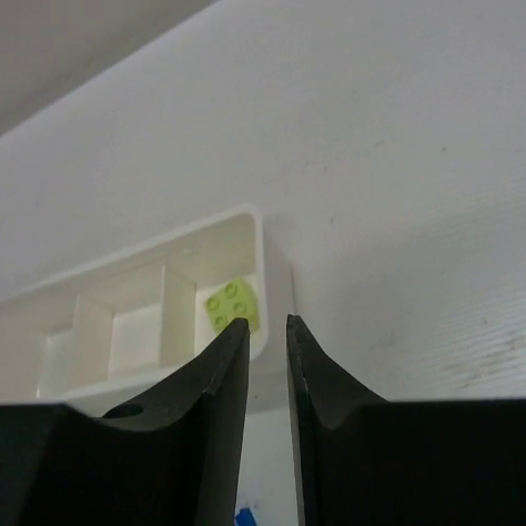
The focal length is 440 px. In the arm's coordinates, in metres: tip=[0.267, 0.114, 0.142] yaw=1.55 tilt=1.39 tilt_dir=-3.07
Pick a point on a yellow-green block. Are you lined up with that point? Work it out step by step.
Yellow-green block: at (234, 300)
Going straight down, the gripper lands at: (378, 396)
Gap right in the image ~ -0.078 m
Gap up in the image ~ 0.064 m
Image right, in the arm's axes = (cos(yaw), sin(yaw)) = (cos(1.55), sin(1.55)) = (0.021, 1.000)
Image up, in the arm's axes = (-sin(yaw), cos(yaw)) = (-1.000, 0.021)
Move = gap right * image right + gap up * image up = -0.078 * (0.021, 1.000) + 0.064 * (-1.000, 0.021) = (-0.066, -0.077) m
Goal = tip + move = (0.267, 0.114) + (-0.066, -0.077) = (0.201, 0.037) m
Distance to move = sqrt((-0.066)**2 + (-0.077)**2) = 0.101 m
Lined up (within 0.02 m)? 0.101 >= 0.02, so no
